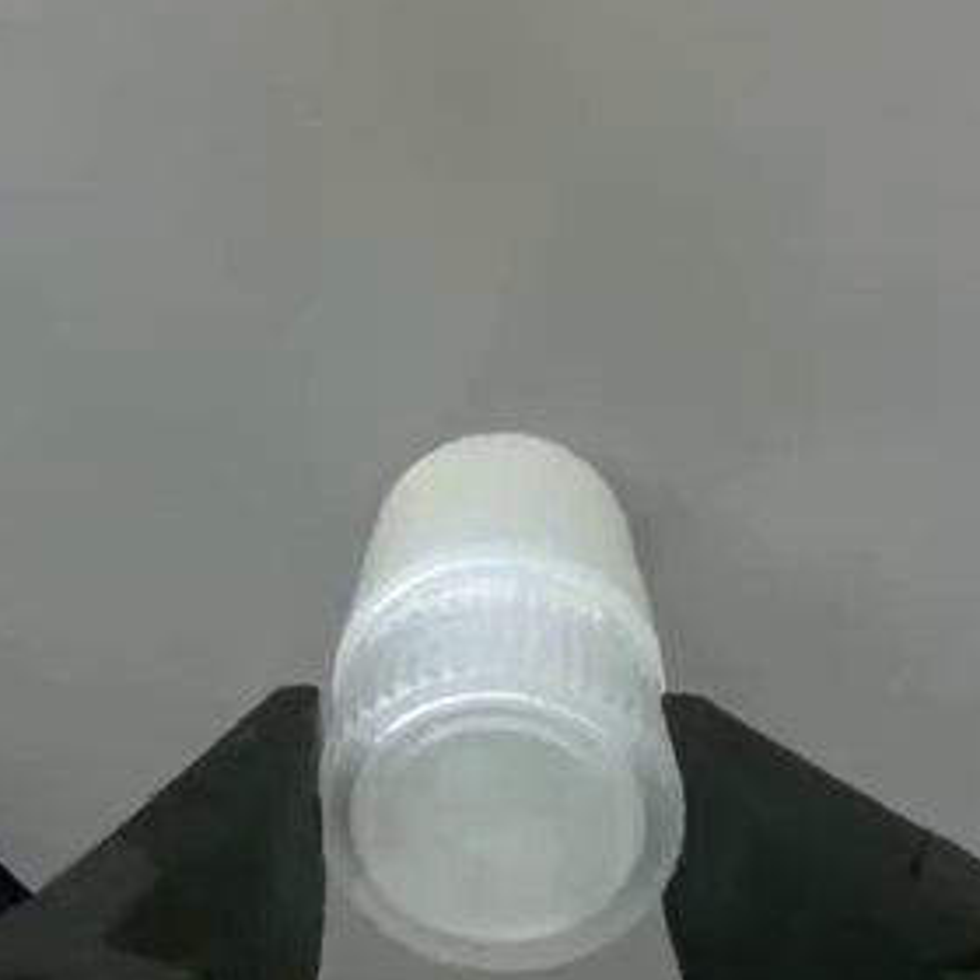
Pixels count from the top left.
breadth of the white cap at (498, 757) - 28 mm.
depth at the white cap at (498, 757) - 88 mm.
